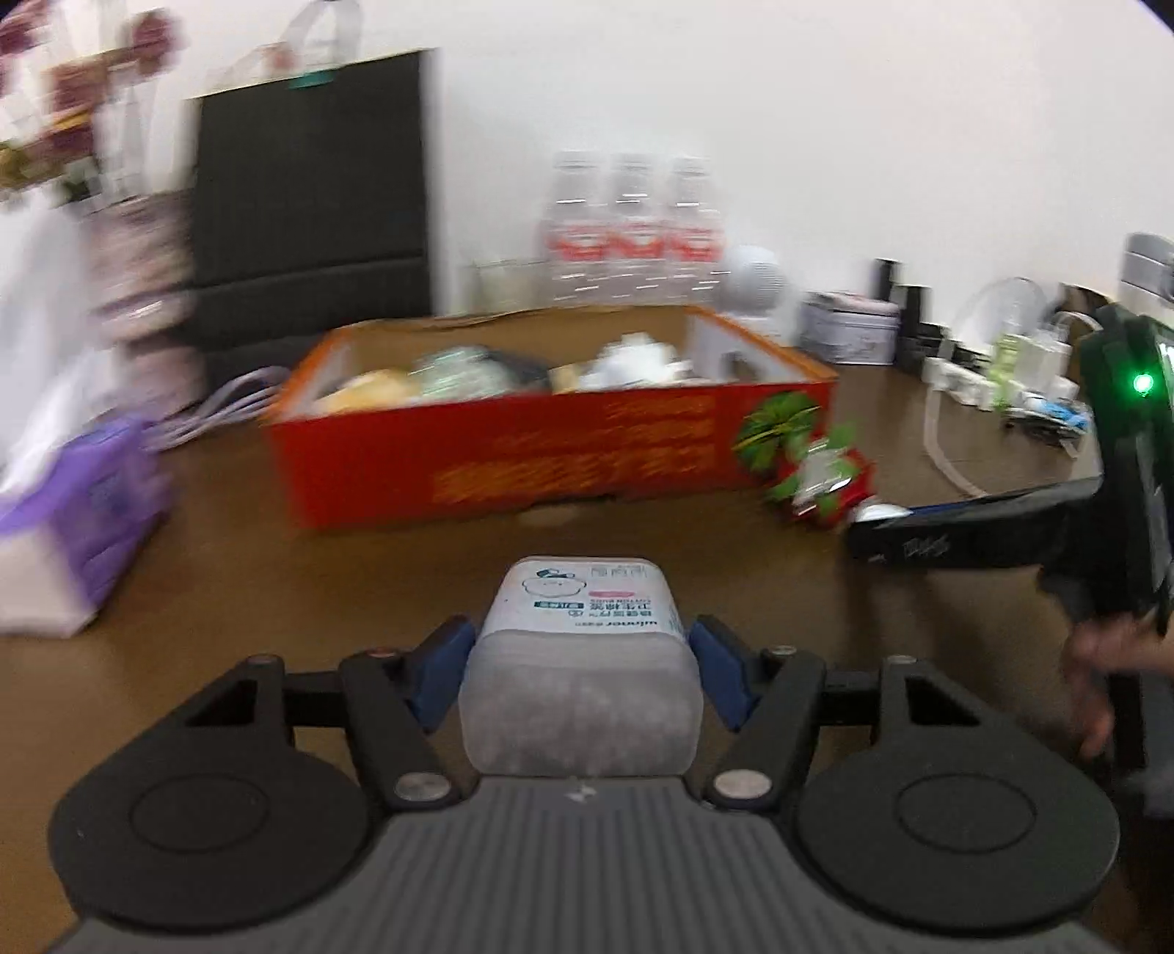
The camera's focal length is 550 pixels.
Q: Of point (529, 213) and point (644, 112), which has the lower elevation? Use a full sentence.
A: Of point (529, 213) and point (644, 112), point (529, 213) is lower.
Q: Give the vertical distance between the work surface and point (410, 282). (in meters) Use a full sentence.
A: Measured up from the work surface, point (410, 282) is at 0.100 meters.
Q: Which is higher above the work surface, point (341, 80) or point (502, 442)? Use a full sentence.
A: Of point (341, 80) and point (502, 442), point (341, 80) is higher.
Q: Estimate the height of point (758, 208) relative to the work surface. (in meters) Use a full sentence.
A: Relative to the work surface, the height of point (758, 208) is 0.174 meters.
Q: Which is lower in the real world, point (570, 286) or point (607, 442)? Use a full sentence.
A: The one that's lower is point (607, 442).
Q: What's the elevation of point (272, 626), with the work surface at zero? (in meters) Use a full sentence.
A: Relative to the work surface, the height of point (272, 626) is 0.000 meters.
